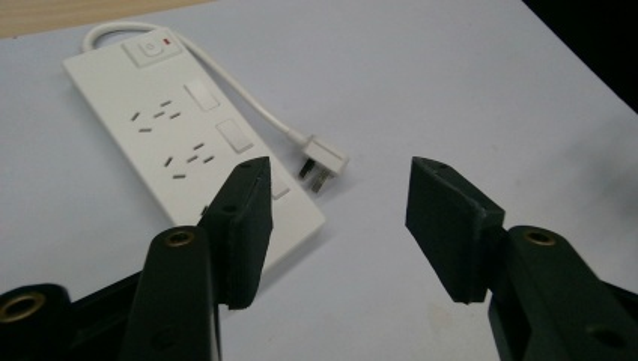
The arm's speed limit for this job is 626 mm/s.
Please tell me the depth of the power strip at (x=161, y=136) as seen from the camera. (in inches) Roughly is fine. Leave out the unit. 9
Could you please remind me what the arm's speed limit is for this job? The arm's speed limit for this job is 626 mm/s.
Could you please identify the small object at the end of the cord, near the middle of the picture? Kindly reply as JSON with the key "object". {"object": "plug"}
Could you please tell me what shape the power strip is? The power strip is a long, flat rectangle.
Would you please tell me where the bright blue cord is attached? The cord is white, not blue.
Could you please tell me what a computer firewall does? Filters network traffic
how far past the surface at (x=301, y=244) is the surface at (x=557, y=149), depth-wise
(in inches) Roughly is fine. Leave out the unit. 5
